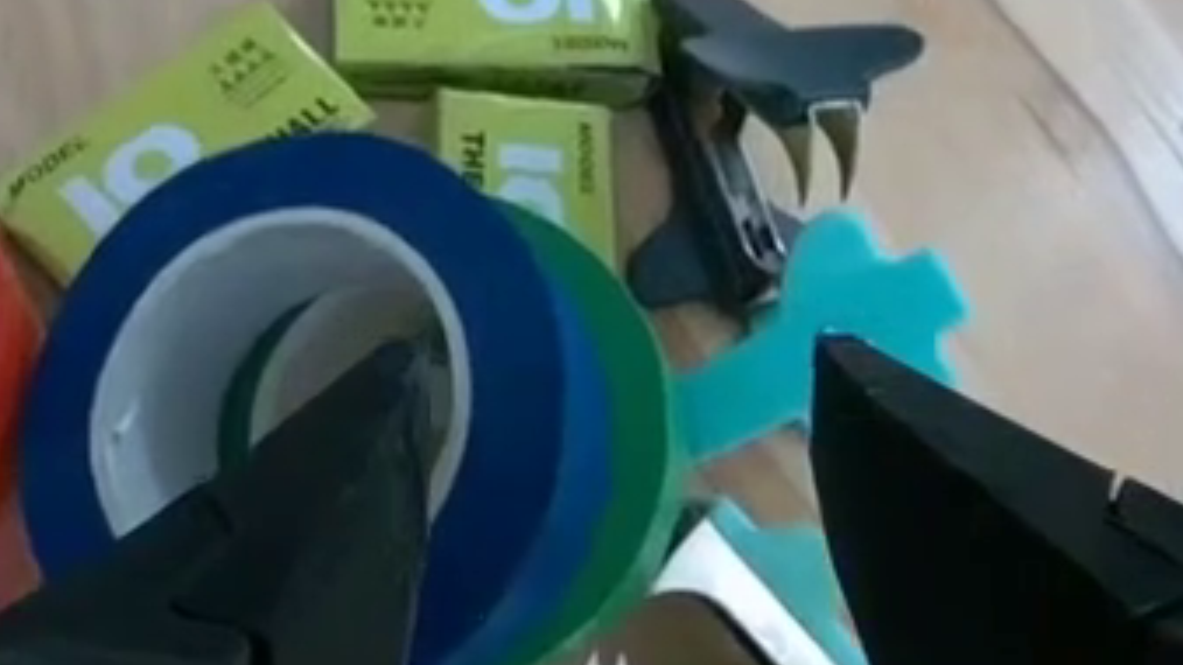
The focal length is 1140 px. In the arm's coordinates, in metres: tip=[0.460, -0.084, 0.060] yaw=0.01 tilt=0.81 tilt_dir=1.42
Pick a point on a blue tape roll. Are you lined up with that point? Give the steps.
Blue tape roll: pixel (313, 215)
Going straight down, the gripper lands at: (612, 450)
Offset right in the image ≈ -0.034 m
Offset up in the image ≈ 0.022 m
Image right, in the arm's axes = (cos(yaw), sin(yaw)) = (cos(0.01), sin(0.01)) = (1.000, 0.010)
Image up, in the arm's axes = (-sin(yaw), cos(yaw)) = (-0.010, 1.000)
Move = offset right × image right + offset up × image up = -0.034 × (1.000, 0.010) + 0.022 × (-0.010, 1.000) = (-0.034, 0.022) m
New position = tip + move = (0.460, -0.084) + (-0.034, 0.022) = (0.426, -0.062) m
Length of the move = √((-0.034)² + 0.022²) = 0.040 m
Lined up (within 0.02 m)? 0.040 ≥ 0.02, so no
